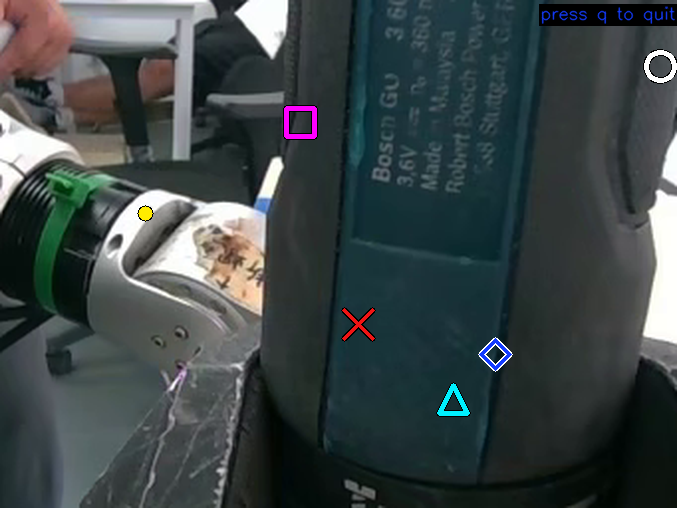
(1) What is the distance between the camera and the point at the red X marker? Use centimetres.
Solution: 6.7 centimeters.
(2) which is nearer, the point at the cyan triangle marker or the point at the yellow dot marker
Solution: The point at the cyan triangle marker.
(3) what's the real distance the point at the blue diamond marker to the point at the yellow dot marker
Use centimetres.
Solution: 21.6 centimeters.
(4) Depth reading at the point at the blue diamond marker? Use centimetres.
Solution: 6.5 centimeters.
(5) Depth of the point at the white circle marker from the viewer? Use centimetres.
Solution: 6.1 centimeters.
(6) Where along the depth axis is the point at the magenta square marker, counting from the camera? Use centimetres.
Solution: 6.7 centimeters.
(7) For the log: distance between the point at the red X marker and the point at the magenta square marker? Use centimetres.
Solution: 1.8 centimeters.
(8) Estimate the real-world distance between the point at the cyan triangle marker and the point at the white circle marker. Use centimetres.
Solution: 3.2 centimeters.
